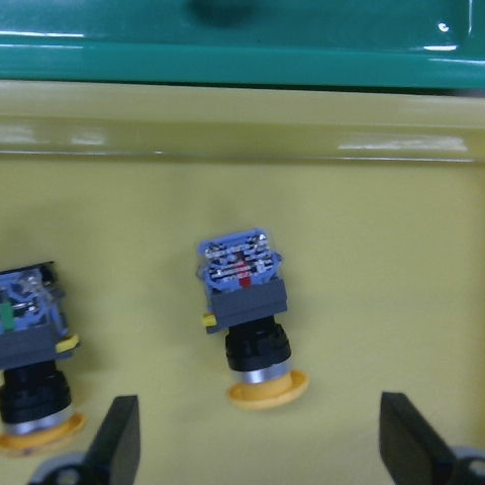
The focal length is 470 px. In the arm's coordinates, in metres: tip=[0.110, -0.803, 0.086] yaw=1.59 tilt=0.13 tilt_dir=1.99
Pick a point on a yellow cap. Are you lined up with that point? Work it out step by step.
Yellow cap: at (274, 393)
Spot straight below the gripper: (241, 377)
Gap right in the image ≈ 0.015 m
Gap up in the image ≈ -0.007 m
Image right, in the arm's axes = (cos(yaw), sin(yaw)) = (cos(1.59), sin(1.59)) = (-0.019, 1.000)
Image up, in the arm's axes = (-sin(yaw), cos(yaw)) = (-1.000, -0.019)
Move = gap right × image right + gap up × image up = 0.015 × (-0.019, 1.000) + (-0.007) × (-1.000, -0.019) = (0.007, 0.015) m
New position = tip + move = (0.110, -0.803) + (0.007, 0.015) = (0.117, -0.788) m
Distance to move = √(0.007² + 0.015²) = 0.017 m
Lined up (within 0.02 m)? 0.017 < 0.02, so yes
